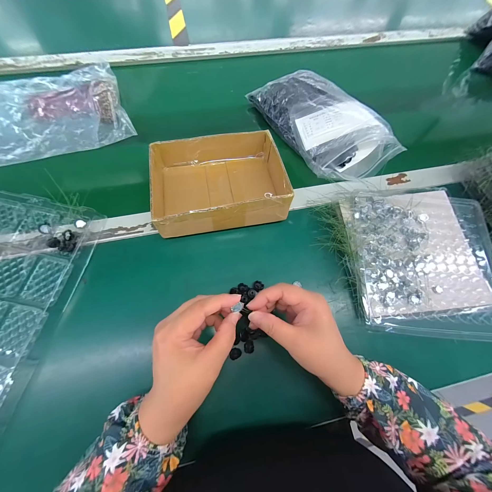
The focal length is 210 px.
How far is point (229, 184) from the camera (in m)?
0.313
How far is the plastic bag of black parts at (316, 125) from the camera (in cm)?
40.6
